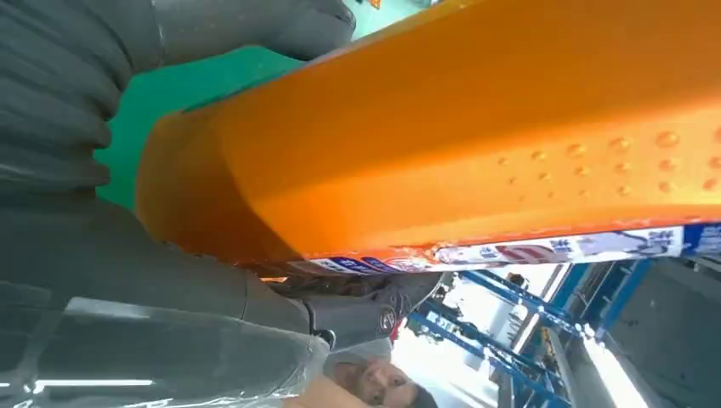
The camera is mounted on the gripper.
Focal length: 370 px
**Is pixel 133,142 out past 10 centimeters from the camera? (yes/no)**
yes

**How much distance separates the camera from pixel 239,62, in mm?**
approx. 345 millimeters

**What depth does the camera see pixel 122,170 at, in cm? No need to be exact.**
approx. 28 centimeters

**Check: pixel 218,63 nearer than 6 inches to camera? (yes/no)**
no

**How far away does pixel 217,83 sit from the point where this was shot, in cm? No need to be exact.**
approx. 33 centimeters

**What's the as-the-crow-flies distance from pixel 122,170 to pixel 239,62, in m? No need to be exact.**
approx. 0.14 meters

